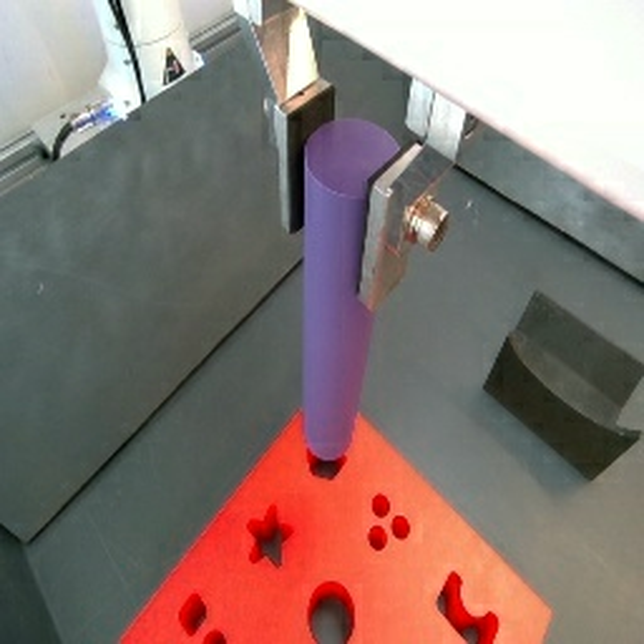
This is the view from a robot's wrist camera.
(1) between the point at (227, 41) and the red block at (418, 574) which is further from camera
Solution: The point at (227, 41), it's more distant.
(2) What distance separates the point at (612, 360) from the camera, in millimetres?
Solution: Around 411 mm.
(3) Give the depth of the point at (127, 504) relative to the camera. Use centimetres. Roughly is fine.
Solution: About 39 cm from the camera.
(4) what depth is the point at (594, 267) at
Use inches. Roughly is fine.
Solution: Around 20 in.
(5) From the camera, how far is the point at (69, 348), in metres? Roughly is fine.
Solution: Looks like 0.38 m.
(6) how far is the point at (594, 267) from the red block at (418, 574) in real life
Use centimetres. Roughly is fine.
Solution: The distance is about 40 cm.
